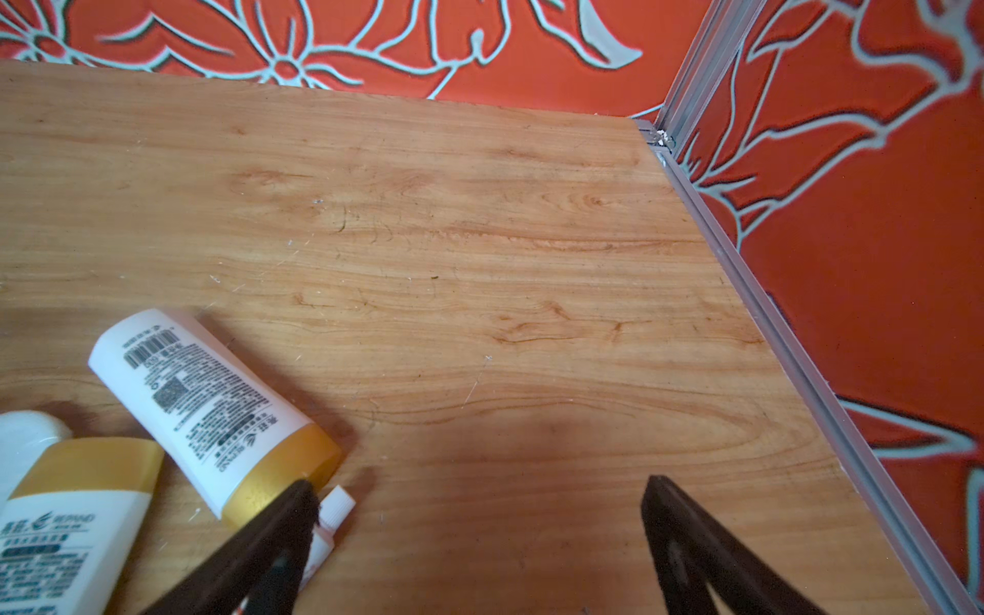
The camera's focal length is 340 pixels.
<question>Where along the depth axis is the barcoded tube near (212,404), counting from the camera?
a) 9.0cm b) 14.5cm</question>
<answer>b</answer>
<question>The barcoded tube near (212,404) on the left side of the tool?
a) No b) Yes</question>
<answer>b</answer>
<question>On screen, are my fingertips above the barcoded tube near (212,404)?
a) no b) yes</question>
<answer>a</answer>
